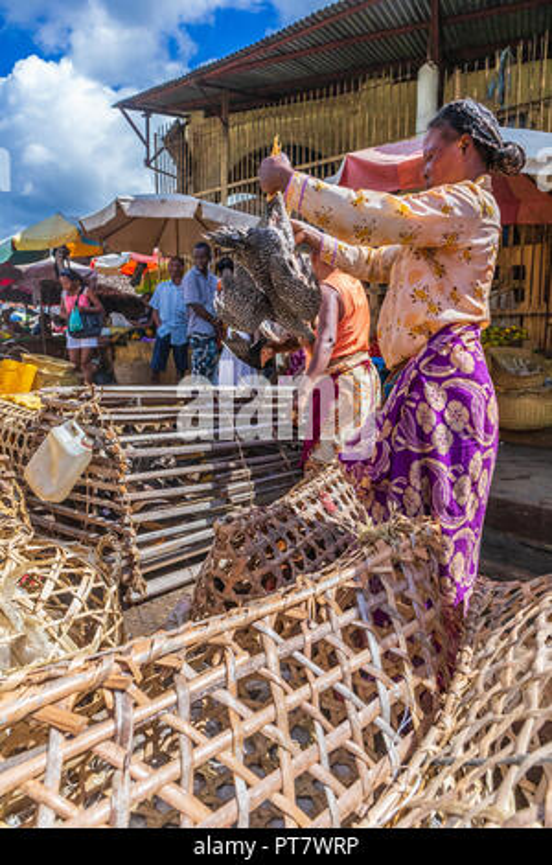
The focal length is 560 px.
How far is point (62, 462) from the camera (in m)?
2.178
